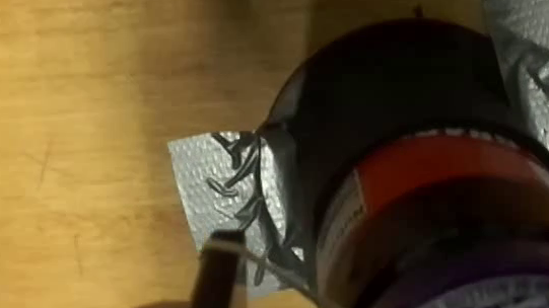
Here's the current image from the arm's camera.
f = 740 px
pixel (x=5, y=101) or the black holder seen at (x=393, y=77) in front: The black holder seen at (x=393, y=77).
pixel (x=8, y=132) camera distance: 269 millimetres.
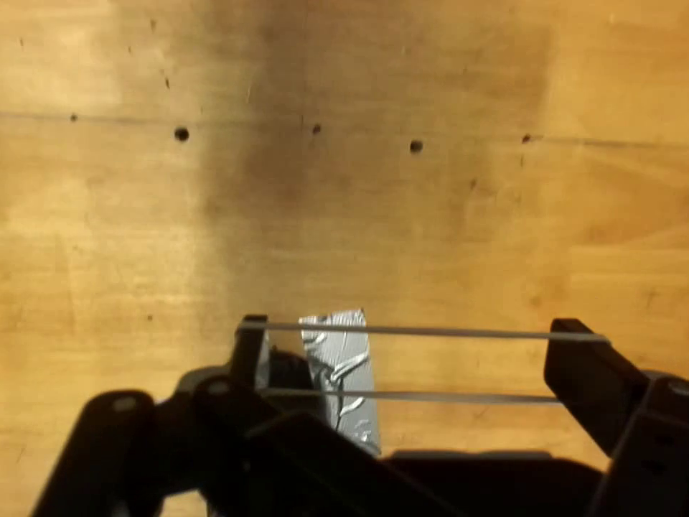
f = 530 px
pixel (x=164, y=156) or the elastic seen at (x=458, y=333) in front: Pixel (x=164, y=156).
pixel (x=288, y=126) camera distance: 349 millimetres.
